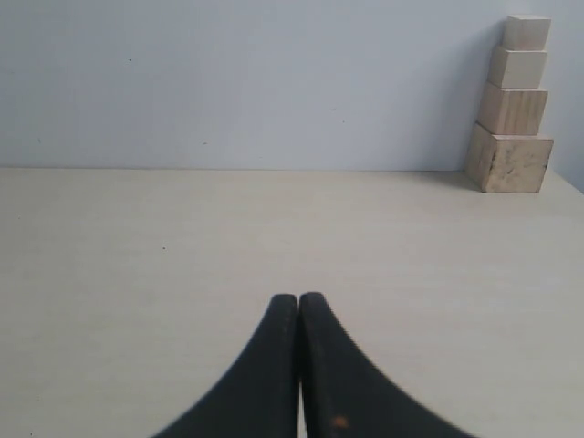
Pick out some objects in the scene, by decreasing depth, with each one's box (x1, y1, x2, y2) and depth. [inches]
1. wooden block: [464, 123, 553, 193]; 24.3 in
2. wooden block: [478, 82, 548, 135]; 23.5 in
3. wooden block: [488, 46, 548, 89]; 23.0 in
4. wooden block: [503, 16, 551, 50]; 22.5 in

